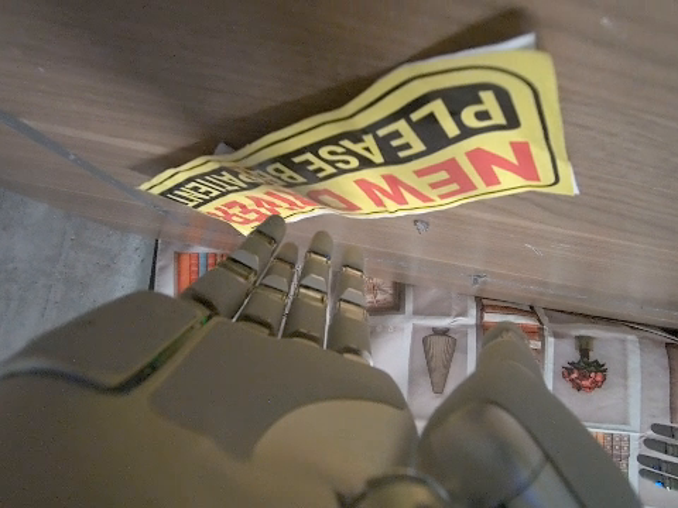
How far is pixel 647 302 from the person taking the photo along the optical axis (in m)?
0.42

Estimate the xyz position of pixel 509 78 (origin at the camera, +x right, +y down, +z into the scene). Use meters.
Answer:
(0.047, -0.045, 0.088)

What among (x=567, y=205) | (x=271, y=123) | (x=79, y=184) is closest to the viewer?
(x=271, y=123)

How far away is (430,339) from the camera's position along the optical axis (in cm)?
70.2

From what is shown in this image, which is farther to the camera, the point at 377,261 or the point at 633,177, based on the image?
the point at 377,261

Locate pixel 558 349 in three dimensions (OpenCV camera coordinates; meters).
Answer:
(0.494, 0.199, 0.689)

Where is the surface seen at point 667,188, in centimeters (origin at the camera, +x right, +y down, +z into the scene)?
(14.2, -2.6, 13.4)

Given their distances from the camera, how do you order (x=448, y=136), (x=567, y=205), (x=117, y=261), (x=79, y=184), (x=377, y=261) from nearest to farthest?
1. (x=448, y=136)
2. (x=567, y=205)
3. (x=79, y=184)
4. (x=377, y=261)
5. (x=117, y=261)

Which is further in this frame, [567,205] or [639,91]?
[567,205]

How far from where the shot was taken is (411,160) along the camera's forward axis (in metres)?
0.14

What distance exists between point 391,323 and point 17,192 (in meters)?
0.65

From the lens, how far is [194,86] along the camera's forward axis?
122mm

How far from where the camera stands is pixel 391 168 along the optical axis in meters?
0.15

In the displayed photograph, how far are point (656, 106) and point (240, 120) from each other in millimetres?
146

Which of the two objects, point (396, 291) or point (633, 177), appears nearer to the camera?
point (633, 177)

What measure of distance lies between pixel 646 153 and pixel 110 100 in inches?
8.58

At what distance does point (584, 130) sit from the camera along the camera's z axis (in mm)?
107

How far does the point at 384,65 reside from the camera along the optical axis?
0.10 metres

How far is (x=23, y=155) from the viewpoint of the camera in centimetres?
25.1

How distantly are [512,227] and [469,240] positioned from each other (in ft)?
0.17

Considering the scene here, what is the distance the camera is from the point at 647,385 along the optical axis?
66.9 centimetres
